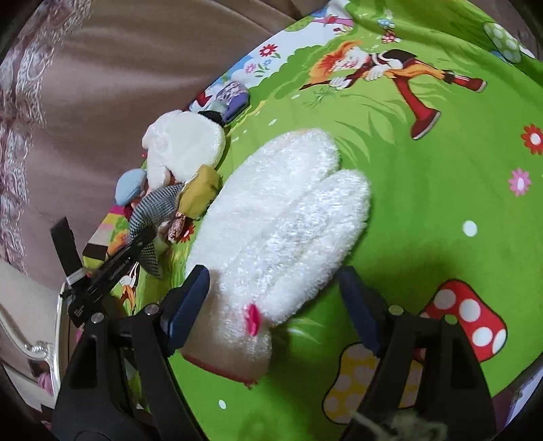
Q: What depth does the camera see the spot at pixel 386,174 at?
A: About 13.0 centimetres.
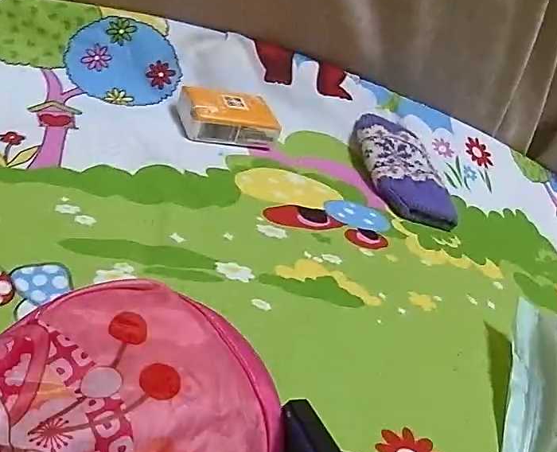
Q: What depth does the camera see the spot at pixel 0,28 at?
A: About 34.3 centimetres.
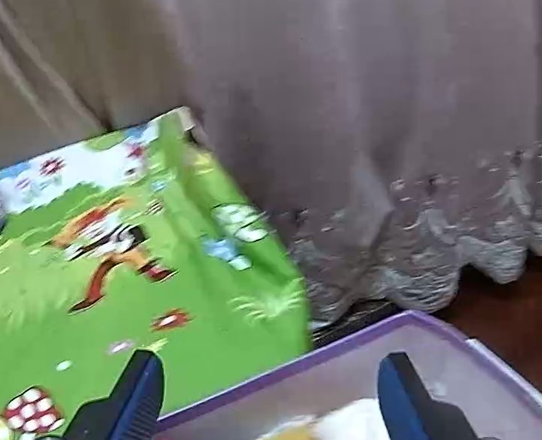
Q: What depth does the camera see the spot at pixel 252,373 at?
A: About 33.6 centimetres.
